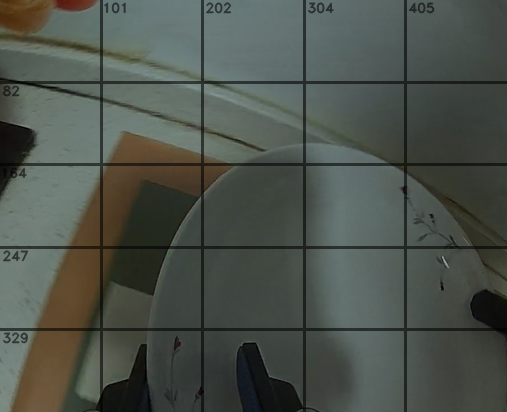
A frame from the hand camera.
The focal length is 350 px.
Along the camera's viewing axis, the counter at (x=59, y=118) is 10 inches out.
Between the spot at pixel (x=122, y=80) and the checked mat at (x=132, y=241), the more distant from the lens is the spot at pixel (x=122, y=80).
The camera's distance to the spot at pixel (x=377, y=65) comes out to 10 inches.
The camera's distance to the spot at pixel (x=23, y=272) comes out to 7 inches.
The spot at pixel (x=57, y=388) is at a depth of 6 inches.
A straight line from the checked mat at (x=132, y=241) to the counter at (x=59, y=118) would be 5 inches long.
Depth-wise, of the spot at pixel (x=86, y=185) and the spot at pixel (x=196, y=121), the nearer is the spot at pixel (x=86, y=185).
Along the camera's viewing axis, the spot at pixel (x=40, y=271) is 8 inches out.
